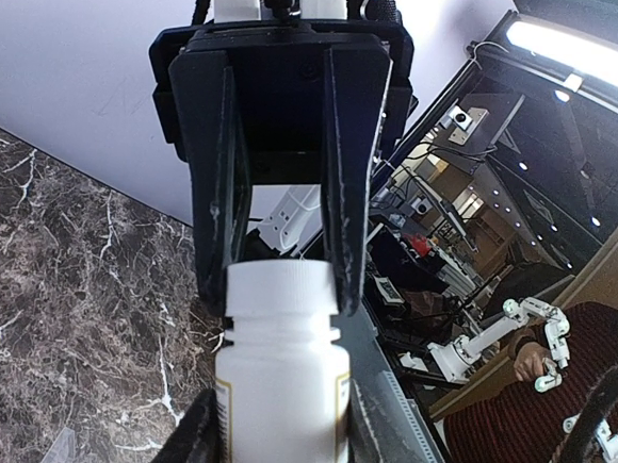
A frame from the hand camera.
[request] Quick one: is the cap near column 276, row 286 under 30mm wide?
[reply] yep
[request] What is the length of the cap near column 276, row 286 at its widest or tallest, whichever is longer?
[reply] 25mm
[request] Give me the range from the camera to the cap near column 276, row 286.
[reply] 78mm
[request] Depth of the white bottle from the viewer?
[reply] 72mm
